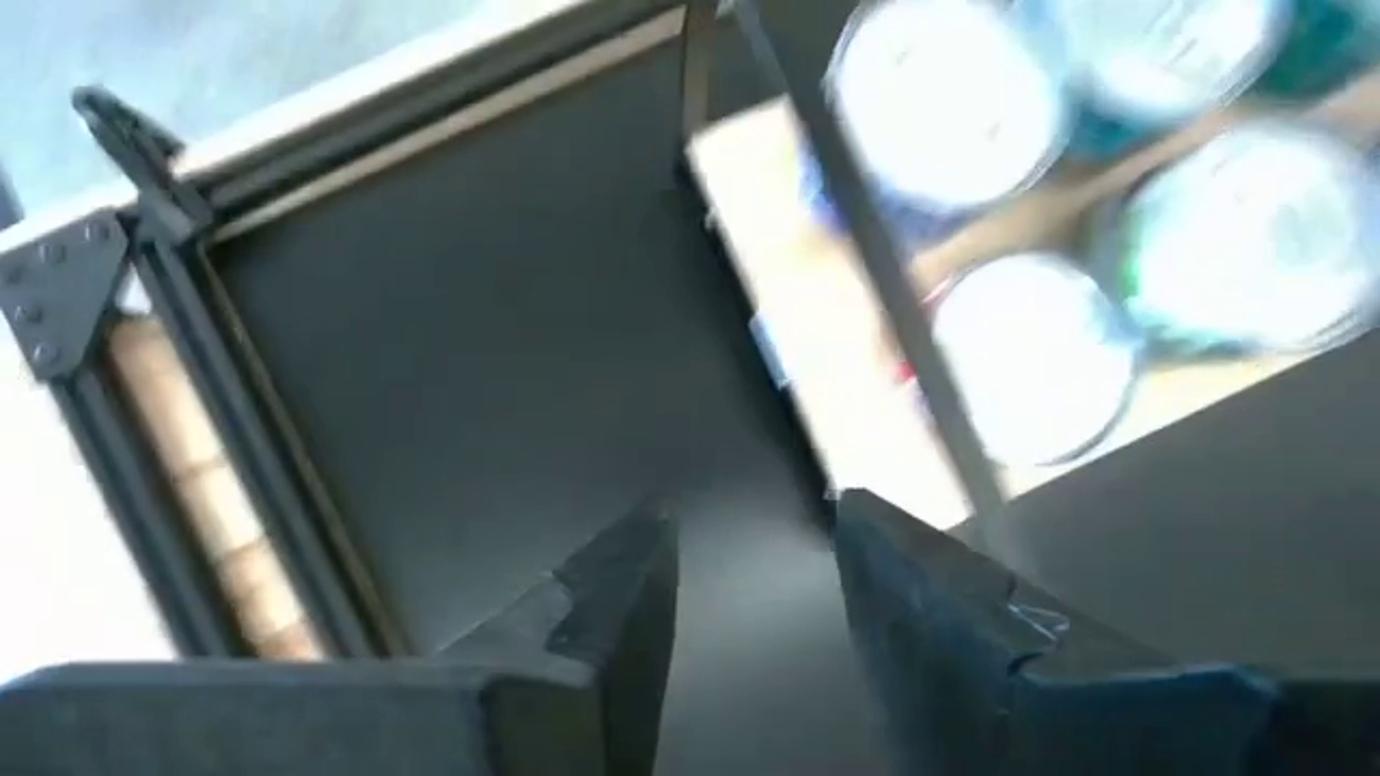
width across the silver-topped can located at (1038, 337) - 7 cm
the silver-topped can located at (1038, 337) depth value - 27 cm
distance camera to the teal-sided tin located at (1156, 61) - 24 cm
